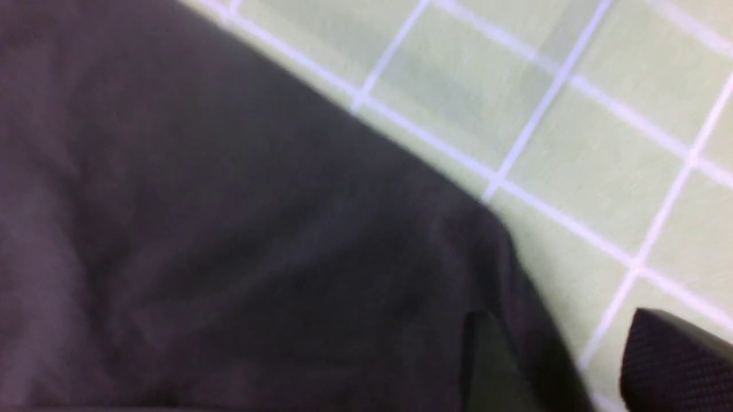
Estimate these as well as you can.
Now find how far the spot at pixel (657, 260) is from the spot at pixel (5, 372). Answer in centimeters.
Approximately 18.1 cm
Distance from camera to the spot at pixel (657, 260): does it exceed 20 cm? Yes or no?
No
Camera distance of the spot at pixel (5, 372)? Answer in centimeters.
Approximately 14.0 cm
Determine the distance from the spot at pixel (629, 229) to the spot at pixel (236, 119). Answer in centimeters.
Approximately 11.5 cm
Need depth of the spot at pixel (453, 260) from the camera. Answer in centimeters.
Approximately 14.3 cm
Please give distance of the spot at pixel (129, 117) from the spot at pixel (644, 88). Answer in centimeters.
Approximately 14.8 cm
please estimate depth for the spot at pixel (236, 119)
Answer in centimeters.
Approximately 14.7 cm
Please report the distance between the lens and the spot at pixel (644, 88). Answer in centimeters.
Approximately 15.2 cm
